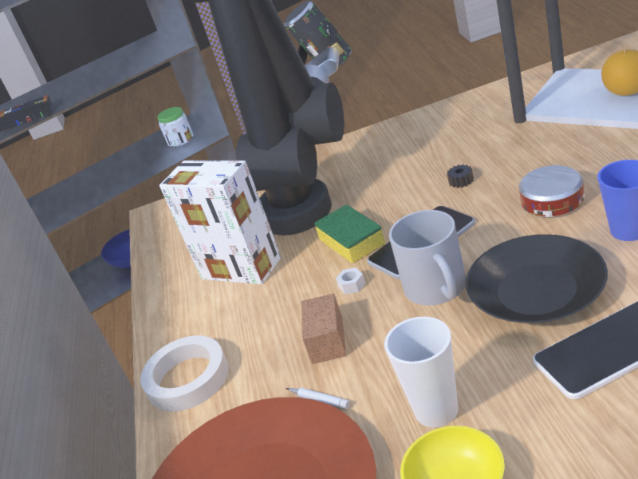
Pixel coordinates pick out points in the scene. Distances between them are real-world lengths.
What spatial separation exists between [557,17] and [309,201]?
1.761ft

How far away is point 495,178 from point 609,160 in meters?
0.162

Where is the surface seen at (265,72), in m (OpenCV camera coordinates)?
(-0.075, -0.234, 1.112)

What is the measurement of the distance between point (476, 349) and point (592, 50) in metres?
0.770

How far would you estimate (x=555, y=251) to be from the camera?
99.3cm

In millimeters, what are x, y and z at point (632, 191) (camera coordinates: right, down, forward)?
(370, -57, 938)

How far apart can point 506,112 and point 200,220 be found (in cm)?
56.8

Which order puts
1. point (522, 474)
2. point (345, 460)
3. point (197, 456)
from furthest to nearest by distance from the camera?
point (197, 456) > point (345, 460) > point (522, 474)

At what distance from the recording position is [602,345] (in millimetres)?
855

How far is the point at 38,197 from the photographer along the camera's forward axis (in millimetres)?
2450

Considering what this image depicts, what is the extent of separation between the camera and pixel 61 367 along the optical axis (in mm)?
1254

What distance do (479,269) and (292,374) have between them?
268 mm

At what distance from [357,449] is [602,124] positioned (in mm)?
688

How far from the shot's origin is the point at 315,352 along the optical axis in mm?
954

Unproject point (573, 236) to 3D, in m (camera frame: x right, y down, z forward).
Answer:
(0.330, -0.004, 1.028)

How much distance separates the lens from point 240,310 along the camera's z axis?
1093 millimetres

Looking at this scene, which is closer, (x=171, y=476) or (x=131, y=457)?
(x=171, y=476)

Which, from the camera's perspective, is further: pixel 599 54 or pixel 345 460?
pixel 599 54

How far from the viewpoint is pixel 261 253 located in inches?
44.19

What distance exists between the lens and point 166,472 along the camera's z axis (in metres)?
0.865

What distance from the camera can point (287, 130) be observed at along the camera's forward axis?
115.9 cm

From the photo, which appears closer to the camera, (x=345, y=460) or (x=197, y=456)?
(x=345, y=460)

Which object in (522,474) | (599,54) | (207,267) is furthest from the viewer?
(599,54)
